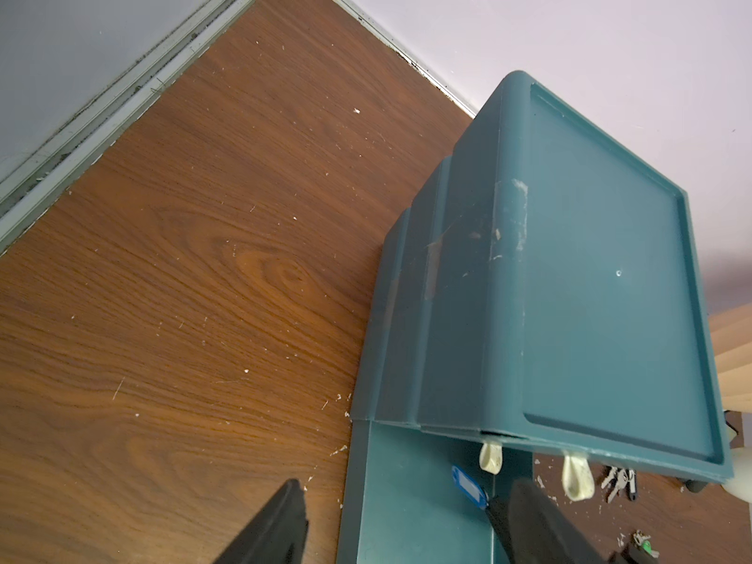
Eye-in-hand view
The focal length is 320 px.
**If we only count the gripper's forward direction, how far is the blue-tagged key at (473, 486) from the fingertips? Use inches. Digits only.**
6.5

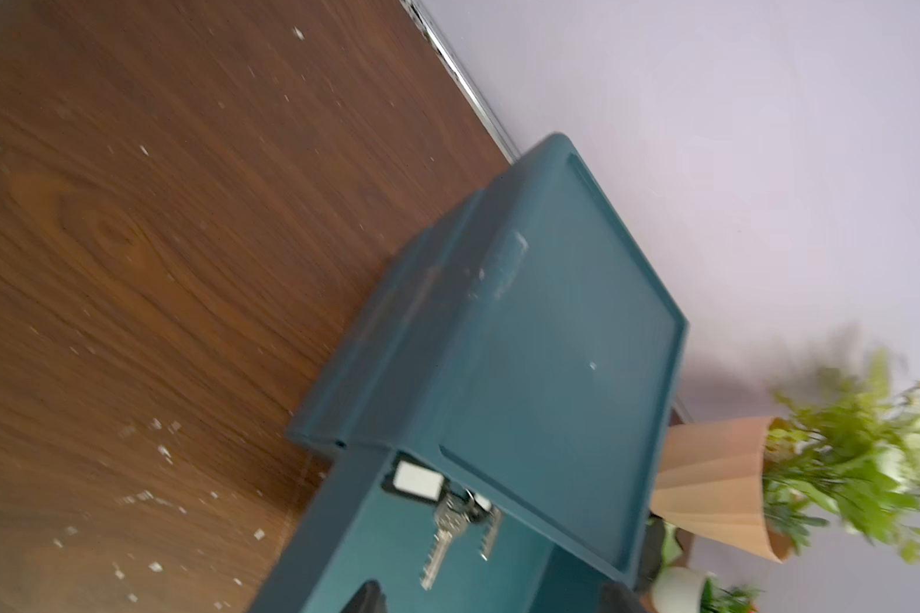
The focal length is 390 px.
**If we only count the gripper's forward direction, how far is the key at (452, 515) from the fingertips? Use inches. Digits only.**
4.8

